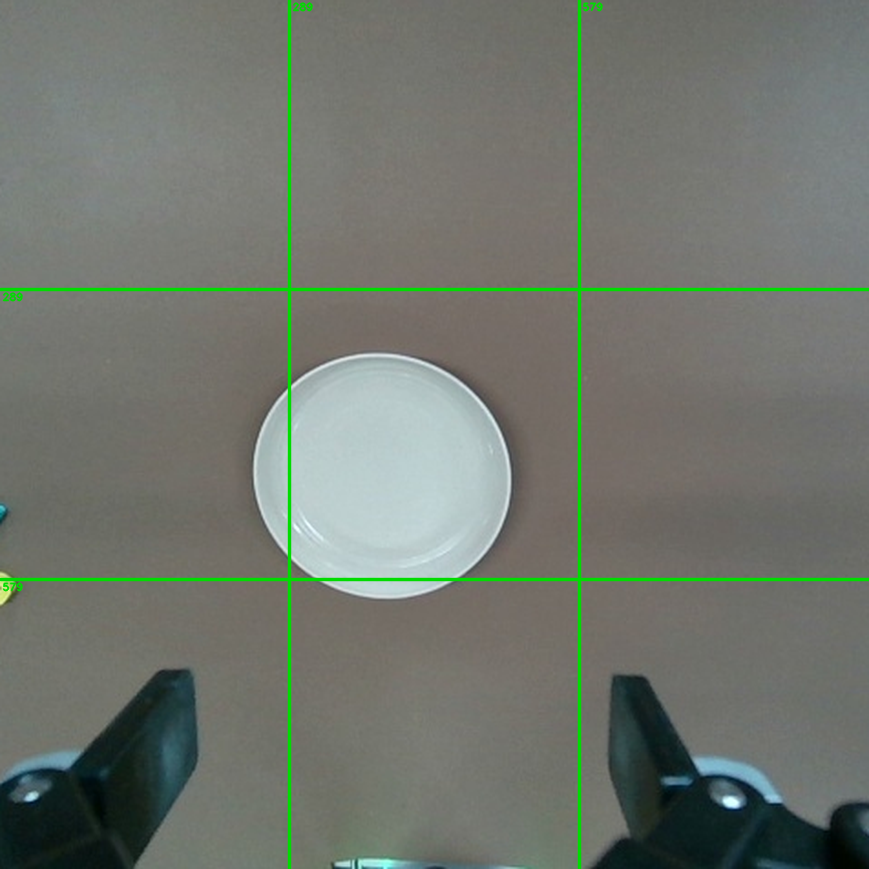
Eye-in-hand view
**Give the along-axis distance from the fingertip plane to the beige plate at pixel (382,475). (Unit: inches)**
Around 15.8 in.

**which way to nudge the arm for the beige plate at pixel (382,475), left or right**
Left.

